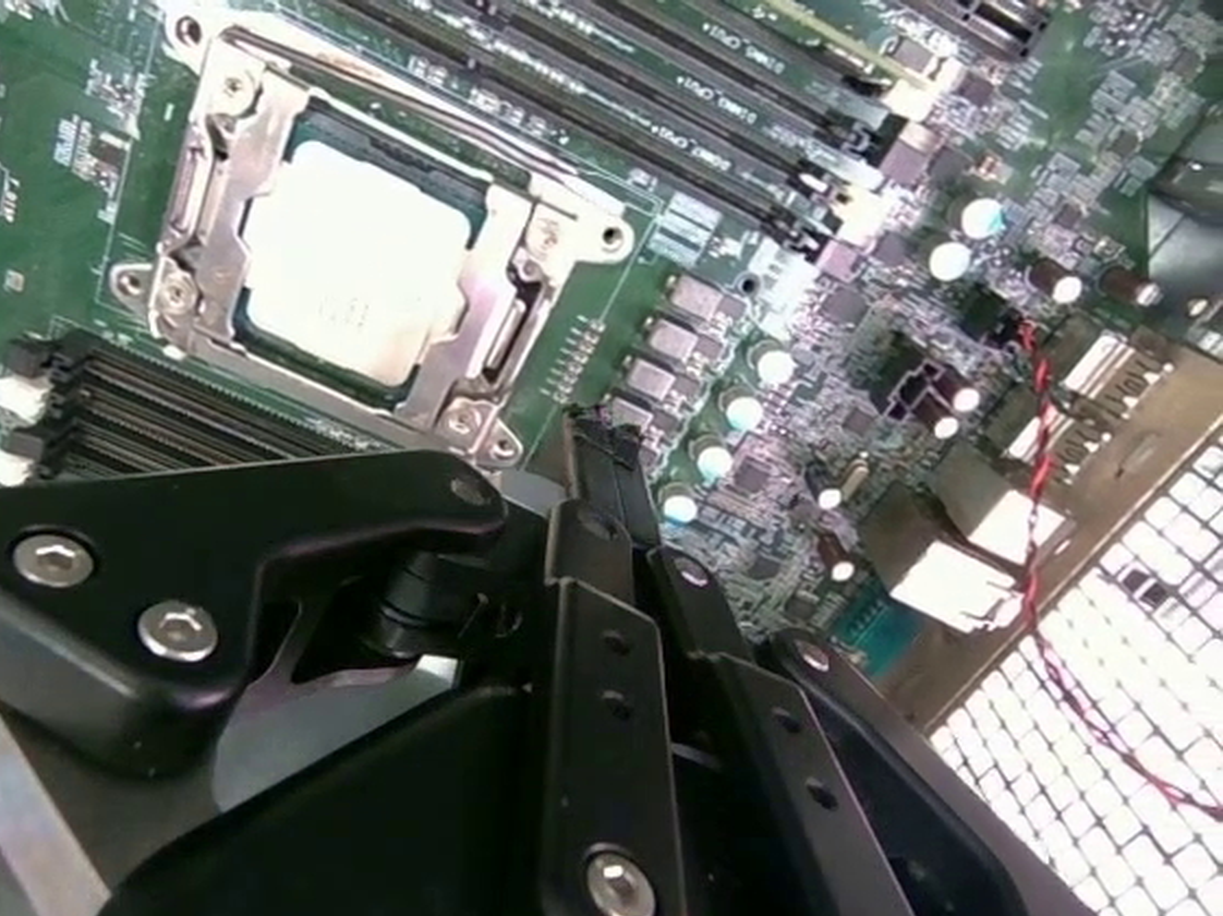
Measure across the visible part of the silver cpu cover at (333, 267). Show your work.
Real span ≈ 7.6 cm
Opposite edges: (273, 390), (422, 86)
Span in the image = sqrt((422 - 273)^2 + (390 - 86)^2) = 339 px
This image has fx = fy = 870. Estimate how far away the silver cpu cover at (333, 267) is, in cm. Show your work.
Distance = focal length * real span / span in the image = 870 * 7.6 / 339 = 19.5 cm
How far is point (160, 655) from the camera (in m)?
0.069
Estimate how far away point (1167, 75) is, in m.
0.165
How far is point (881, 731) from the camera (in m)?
0.107
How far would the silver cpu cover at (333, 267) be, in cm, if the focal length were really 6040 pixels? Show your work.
Distance = focal length * real span / span in the image = 6040 * 7.6 / 339 = 135.4 cm
